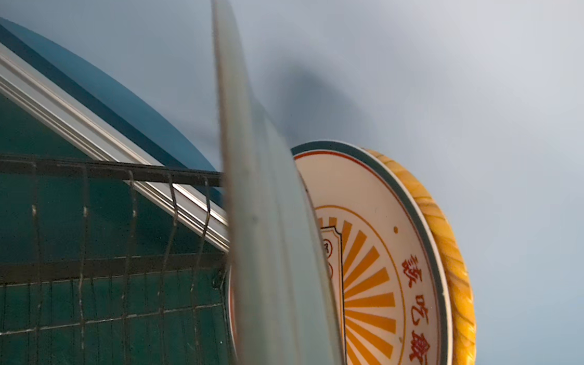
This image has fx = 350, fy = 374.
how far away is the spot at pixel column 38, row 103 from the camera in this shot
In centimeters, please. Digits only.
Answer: 38.5
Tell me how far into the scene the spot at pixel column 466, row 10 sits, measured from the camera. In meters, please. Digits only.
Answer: 0.219
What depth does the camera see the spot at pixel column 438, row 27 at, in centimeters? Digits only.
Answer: 23.1
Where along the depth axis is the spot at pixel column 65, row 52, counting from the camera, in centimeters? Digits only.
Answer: 41.0
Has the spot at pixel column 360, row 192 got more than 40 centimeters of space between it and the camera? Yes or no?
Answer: no
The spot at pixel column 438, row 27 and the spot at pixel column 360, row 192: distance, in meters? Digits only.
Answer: 0.130
